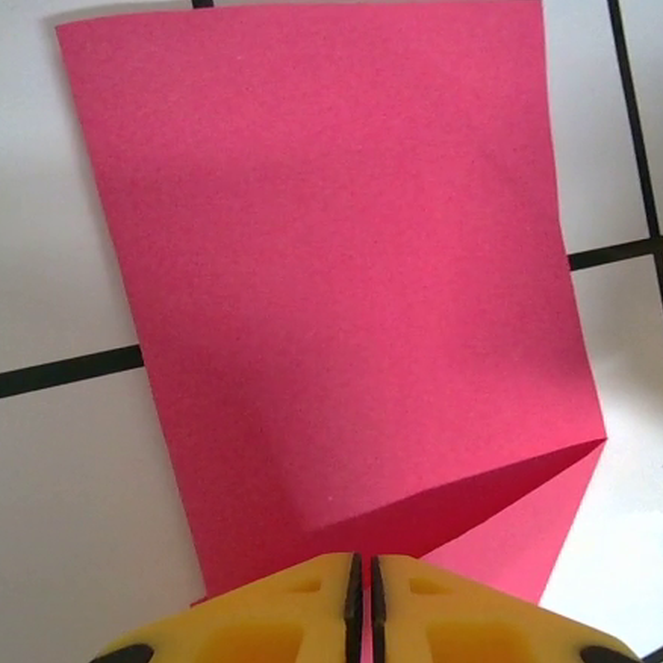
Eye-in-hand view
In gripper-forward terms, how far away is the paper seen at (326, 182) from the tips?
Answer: About 5.1cm
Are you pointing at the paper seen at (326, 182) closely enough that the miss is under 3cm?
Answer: No
